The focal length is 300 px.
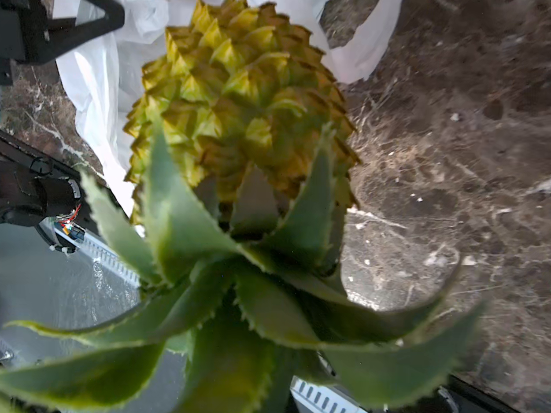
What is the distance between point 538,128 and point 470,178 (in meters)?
0.061

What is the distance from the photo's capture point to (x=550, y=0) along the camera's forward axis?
29.9 cm

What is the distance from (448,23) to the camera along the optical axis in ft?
1.056

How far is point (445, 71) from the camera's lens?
0.324 meters

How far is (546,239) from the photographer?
304 millimetres

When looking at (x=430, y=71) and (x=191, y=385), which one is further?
(x=430, y=71)

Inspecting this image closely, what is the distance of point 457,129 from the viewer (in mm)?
322

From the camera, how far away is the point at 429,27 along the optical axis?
327 millimetres

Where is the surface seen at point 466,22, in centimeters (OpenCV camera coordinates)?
(17.5, -15.9, 31.7)

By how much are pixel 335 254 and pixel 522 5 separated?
1.083 ft

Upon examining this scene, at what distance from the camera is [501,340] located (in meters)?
0.317

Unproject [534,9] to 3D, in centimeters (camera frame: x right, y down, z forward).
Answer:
(22.0, -15.7, 30.2)

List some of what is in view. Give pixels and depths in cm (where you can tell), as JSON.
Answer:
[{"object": "plastic bag", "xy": [101, 97], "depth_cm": 26.7}, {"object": "pineapple", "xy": [240, 97]}]

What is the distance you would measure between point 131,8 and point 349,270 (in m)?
0.324

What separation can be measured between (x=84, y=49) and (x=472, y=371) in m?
0.473

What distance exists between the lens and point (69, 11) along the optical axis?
0.222 metres

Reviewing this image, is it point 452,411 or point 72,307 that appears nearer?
point 452,411
